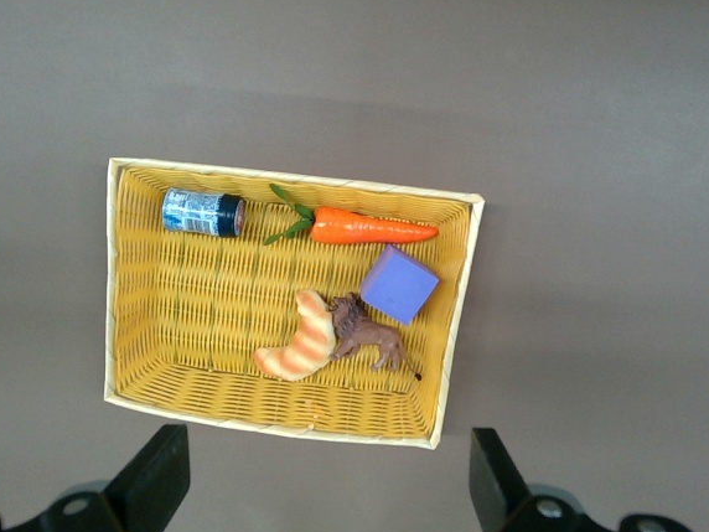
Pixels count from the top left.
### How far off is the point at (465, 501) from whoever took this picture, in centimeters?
62.3cm.

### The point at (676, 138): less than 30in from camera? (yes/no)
Yes.

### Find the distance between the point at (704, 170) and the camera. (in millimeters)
538mm.

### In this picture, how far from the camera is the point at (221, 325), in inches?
23.3in.

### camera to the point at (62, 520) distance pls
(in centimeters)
10.2cm.

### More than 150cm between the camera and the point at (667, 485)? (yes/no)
No.

